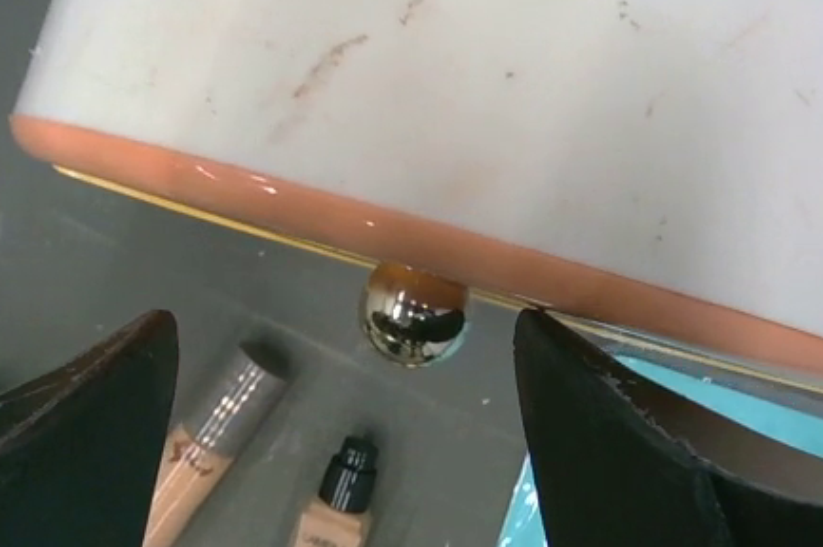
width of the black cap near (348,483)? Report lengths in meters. Maybe 0.02 m.
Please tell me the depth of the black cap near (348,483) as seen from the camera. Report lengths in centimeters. I'd estimate 34 cm.
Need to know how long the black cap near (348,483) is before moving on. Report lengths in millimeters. 33 mm end to end.
